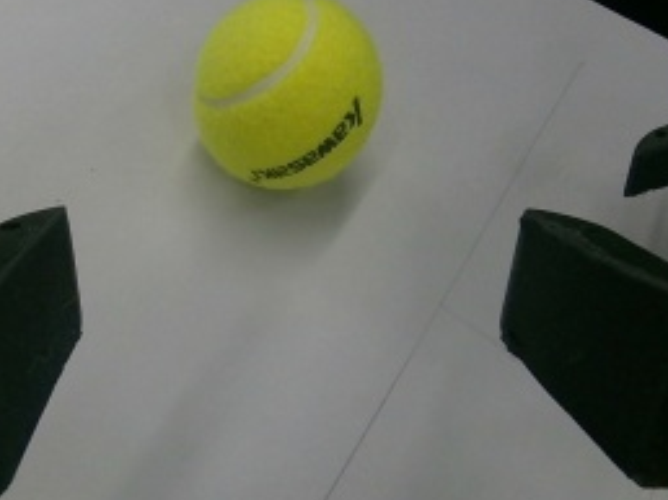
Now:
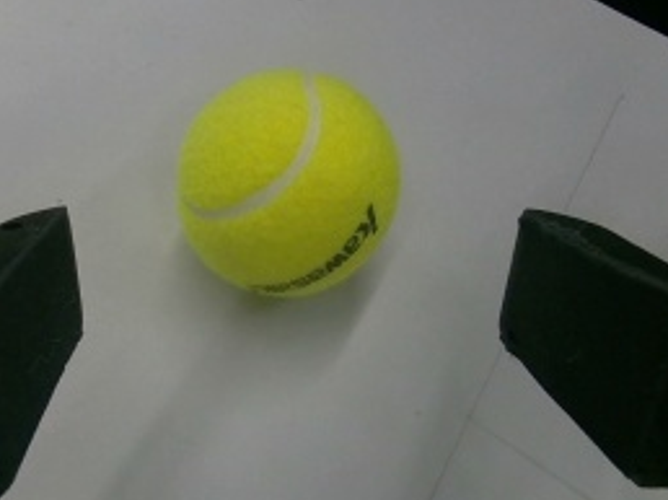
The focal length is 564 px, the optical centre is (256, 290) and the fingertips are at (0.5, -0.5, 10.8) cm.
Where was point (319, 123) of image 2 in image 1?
[315, 25]
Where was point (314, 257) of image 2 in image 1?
[308, 137]
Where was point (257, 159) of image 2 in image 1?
[264, 51]
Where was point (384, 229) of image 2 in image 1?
[368, 126]
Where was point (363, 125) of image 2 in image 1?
[351, 31]
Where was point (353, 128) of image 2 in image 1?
[342, 31]
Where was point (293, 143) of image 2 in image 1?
[294, 39]
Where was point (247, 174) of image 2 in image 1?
[255, 63]
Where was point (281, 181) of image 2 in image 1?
[283, 69]
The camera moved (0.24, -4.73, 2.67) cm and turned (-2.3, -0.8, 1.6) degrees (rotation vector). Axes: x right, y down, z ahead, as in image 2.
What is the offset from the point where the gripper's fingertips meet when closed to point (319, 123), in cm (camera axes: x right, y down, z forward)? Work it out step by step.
Same point in image 1: (315, 25)
Lens distortion: small
Without the rotation = (315, 25) rotated by (2.3, 0.8, -1.6) degrees = (316, -5)
Parallax in y = -5 - 123 = -128 px
Pixels from centre = -5 - 290 = -295 px
Depth = (focal length * move down - pixels from centre * move ahead) / parallax = (564 * (-4.73) - (-295) * 2.67) / (-128) = (-2667.72 - (-787.65)) / (-128) = -1880.07 / (-128) = 14.7 cm
Right of the camera = (x - centre x) * depth / focal length = (319 - 256) * 14.7 / 564 = 1.6 cm
Down from the camera = (y - centre y) * depth / focal length = (123 - 290) * 14.7 / 564 = -4.4 cm
Offset = (right, down, depth) - fingertips = (1.6, -4.4, 14.7) - (0.5, -0.5, 10.8) = (1.1, -3.9, 3.9) cm
Would closing now pinch that exact spot? no
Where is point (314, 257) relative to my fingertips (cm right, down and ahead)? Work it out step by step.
Same point in image 1: (308, 137)
Lens distortion: small
Without the rotation = (308, 137) rotated by (2.3, 0.8, -1.6) degrees = (312, 111)
Parallax in y = 111 - 257 = -146 px
Pixels from centre = 111 - 290 = -179 px
Depth = (focal length * move down - pixels from centre * move ahead) / parallax = (564 * (-4.73) - (-179) * 2.67) / (-146) = (-2667.72 - (-477.93)) / (-146) = -2189.79 / (-146) = 15.0 cm
Right of the camera = (x - centre x) * depth / focal length = (314 - 256) * 15.0 / 564 = 1.5 cm
Down from the camera = (y - centre y) * depth / focal length = (257 - 290) * 15.0 / 564 = -0.9 cm
Offset = (right, down, depth) - fingertips = (1.5, -0.9, 15.0) - (0.5, -0.5, 10.8) = (1.0, -0.4, 4.2) cm
Would closing now pinch that exact spot? no
